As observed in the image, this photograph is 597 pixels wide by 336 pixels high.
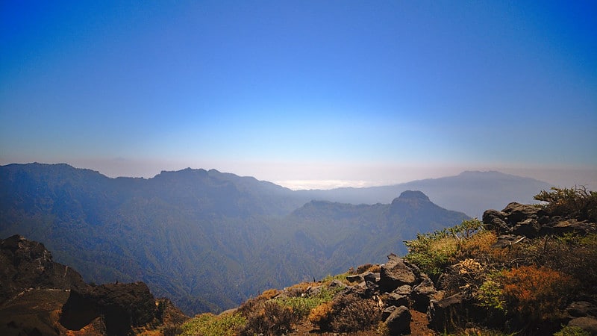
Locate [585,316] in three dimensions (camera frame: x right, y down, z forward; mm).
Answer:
(6600, 3407, 5793)

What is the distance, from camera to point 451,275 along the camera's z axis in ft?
29.3

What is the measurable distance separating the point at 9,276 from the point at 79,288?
33405 mm

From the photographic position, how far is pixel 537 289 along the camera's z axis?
6.44 metres

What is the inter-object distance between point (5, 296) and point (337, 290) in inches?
2153

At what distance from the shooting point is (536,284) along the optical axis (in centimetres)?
657

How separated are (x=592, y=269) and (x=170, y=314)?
4203 centimetres

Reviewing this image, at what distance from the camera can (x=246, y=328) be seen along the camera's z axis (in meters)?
11.1

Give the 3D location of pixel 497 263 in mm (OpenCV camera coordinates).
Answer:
(6730, 3245, 8523)

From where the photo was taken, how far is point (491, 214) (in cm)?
1330

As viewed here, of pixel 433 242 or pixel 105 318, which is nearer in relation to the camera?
pixel 433 242

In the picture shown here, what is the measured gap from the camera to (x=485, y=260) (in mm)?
8875

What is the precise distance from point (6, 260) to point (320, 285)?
73993mm

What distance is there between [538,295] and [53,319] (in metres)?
43.5

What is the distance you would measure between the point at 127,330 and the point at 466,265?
3484cm

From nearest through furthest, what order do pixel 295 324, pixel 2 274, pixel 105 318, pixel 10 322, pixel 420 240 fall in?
pixel 295 324, pixel 420 240, pixel 10 322, pixel 105 318, pixel 2 274

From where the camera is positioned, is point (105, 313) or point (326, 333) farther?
point (105, 313)

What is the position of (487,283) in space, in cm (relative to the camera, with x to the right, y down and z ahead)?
(560, 341, 745)

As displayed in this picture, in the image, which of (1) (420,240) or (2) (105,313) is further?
(2) (105,313)

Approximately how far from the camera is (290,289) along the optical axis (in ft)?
57.1

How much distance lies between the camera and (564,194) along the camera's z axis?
11844 millimetres

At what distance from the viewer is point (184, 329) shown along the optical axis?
18.5 metres

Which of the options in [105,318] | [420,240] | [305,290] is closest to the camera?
[420,240]
